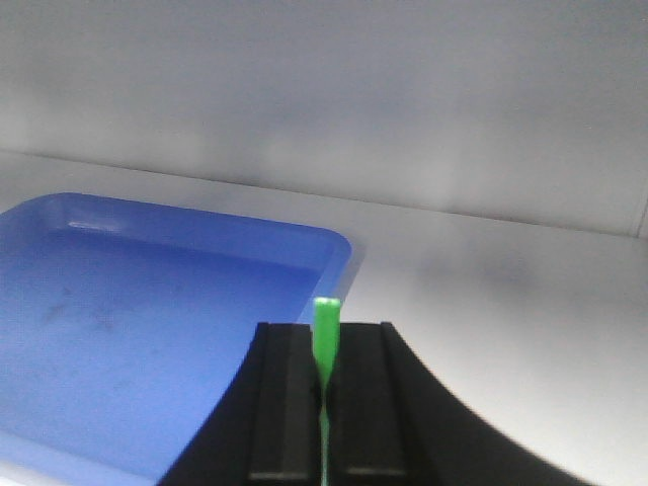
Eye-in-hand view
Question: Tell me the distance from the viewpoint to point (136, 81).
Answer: Approx. 59.7 centimeters.

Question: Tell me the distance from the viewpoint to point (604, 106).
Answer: Approx. 44.7 centimeters.

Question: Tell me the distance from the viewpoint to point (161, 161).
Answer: Approx. 64.1 centimeters.

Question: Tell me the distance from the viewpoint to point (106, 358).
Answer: Approx. 33.8 centimeters.

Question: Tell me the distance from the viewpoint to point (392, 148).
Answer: Approx. 53.2 centimeters.

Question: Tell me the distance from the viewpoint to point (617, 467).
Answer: Approx. 26.8 centimeters.

